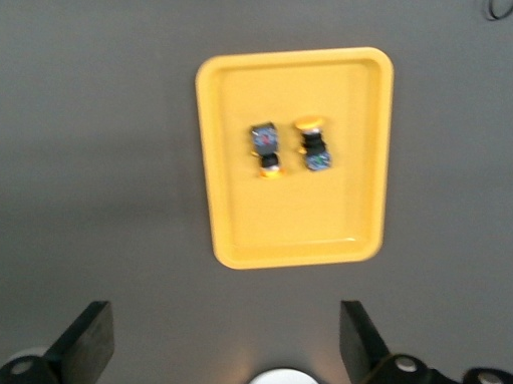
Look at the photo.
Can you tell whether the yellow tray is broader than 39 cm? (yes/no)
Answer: No
